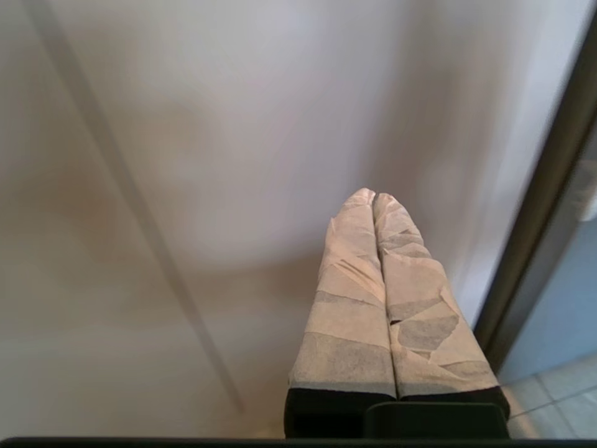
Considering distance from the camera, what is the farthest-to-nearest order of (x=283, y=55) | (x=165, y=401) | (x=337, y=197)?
(x=165, y=401) > (x=337, y=197) > (x=283, y=55)

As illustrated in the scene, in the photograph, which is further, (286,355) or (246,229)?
(286,355)

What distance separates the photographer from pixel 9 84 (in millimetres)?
322

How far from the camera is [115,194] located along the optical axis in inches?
16.07

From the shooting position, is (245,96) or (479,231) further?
(479,231)

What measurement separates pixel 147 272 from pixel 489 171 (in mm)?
464

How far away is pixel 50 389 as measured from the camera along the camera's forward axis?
23.73 inches

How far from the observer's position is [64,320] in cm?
51.0

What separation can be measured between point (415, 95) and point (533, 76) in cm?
16.2

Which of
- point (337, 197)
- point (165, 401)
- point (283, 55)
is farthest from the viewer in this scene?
point (165, 401)

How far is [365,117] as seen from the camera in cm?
42.4

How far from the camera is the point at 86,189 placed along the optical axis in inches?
15.58

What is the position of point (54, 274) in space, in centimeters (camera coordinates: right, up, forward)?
(-25.9, -5.4, 45.5)

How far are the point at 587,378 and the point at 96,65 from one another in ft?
3.895

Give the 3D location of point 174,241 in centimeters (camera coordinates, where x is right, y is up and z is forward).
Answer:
(-13.9, -2.0, 47.0)

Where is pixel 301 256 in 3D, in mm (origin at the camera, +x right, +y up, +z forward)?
(5, -43, 548)

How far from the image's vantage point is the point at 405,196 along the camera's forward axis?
0.518m

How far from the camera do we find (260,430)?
0.971 meters

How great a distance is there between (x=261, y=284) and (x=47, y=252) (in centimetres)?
24.8

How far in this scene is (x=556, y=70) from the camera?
45.5cm

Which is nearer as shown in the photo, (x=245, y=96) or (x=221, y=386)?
(x=245, y=96)

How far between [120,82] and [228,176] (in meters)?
0.130

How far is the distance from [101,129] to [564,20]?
0.478 metres
